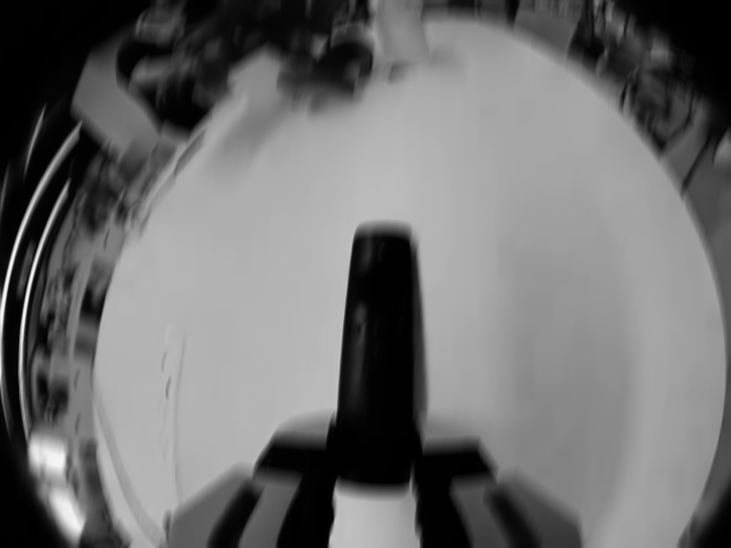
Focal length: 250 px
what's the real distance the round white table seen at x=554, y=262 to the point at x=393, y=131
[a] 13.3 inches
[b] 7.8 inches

b

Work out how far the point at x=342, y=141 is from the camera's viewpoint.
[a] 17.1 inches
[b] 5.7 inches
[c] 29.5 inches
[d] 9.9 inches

d

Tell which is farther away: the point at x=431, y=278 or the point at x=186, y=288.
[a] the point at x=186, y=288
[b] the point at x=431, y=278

a

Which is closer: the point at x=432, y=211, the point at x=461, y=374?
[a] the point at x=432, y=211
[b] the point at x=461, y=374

b

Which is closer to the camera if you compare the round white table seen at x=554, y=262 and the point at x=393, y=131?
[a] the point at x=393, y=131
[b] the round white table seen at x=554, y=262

b

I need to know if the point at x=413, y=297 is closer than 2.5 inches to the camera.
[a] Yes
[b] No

b

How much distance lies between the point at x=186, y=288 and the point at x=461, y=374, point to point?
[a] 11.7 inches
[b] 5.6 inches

a

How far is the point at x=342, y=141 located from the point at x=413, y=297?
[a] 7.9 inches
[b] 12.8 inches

a

